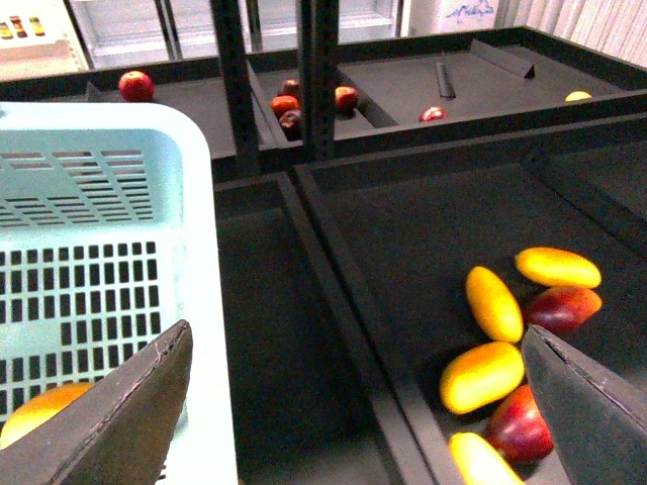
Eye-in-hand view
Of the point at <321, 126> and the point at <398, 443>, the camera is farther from the point at <321, 126>.
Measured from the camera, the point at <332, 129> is 800 mm away.
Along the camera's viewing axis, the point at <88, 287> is 392 mm out.
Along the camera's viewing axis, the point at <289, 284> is 652 mm out.
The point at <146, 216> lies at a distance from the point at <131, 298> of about 83 mm.
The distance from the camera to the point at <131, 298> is 397 mm.
